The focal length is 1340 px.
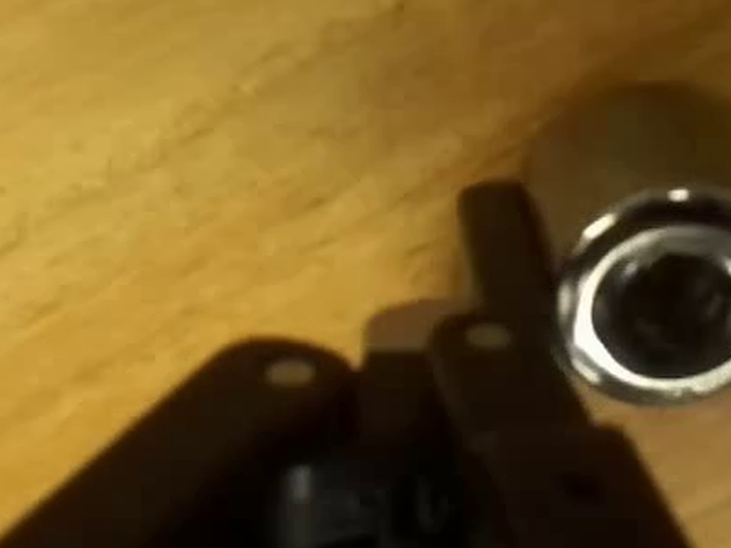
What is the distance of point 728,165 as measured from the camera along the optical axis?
14.9 centimetres

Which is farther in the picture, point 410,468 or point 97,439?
point 97,439

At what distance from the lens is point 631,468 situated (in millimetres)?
100

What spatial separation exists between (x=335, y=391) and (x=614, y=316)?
0.136 ft

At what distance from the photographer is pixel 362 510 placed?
120mm

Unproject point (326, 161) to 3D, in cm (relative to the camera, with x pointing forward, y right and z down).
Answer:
(17.0, -0.5, -1.4)

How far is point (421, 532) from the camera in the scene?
0.123 metres

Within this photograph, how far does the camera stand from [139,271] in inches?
7.02

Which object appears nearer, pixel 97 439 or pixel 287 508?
pixel 287 508

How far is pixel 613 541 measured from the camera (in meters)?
0.092

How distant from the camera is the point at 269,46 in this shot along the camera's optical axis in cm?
16.4

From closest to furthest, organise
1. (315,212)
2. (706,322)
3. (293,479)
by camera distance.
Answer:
(293,479), (706,322), (315,212)

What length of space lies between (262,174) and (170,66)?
0.018 m

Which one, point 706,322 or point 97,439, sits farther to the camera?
point 97,439

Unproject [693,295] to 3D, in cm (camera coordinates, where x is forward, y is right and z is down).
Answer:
(14.7, 3.6, 0.2)

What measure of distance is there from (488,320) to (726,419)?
0.065 metres

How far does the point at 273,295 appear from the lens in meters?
0.178

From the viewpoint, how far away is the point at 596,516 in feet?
0.311

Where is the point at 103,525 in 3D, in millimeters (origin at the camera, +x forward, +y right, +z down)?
(101, -19, 18)

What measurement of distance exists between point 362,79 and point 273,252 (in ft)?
0.088

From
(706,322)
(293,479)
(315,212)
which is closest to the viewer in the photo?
(293,479)

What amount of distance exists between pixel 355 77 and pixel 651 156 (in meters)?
0.039

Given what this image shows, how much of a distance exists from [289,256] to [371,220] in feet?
0.040
